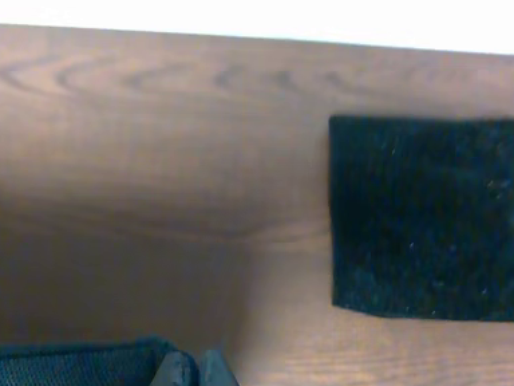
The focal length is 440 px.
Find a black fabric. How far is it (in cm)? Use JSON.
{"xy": [438, 180], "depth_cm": 52.1}
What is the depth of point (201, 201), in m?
0.59
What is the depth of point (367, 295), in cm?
49.6
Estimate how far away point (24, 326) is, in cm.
53.5
